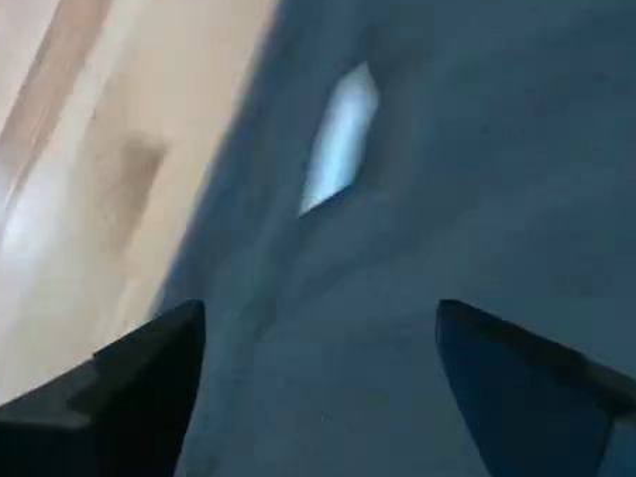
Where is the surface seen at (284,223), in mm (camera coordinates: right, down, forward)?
(-16, -7, 210)

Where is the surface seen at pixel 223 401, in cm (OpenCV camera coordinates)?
(-4.2, 7.1, 19.6)

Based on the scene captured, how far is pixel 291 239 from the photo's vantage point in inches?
8.20

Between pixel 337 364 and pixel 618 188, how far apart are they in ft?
0.46

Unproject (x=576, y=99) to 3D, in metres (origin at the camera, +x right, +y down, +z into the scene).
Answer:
(0.115, -0.062, 0.213)

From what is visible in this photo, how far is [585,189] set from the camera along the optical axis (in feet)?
0.67

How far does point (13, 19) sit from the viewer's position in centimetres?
24.3

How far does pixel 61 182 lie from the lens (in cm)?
22.2

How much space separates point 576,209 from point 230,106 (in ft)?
0.54

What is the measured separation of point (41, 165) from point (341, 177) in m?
0.15

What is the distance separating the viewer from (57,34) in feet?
0.78

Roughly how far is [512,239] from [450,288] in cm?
3.4

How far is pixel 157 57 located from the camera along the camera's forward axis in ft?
0.76

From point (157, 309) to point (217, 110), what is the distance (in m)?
0.10

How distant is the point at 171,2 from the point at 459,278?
0.664 ft

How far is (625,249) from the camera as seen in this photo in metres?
0.20

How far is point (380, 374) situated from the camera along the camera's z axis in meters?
0.20

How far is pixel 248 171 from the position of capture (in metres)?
0.22
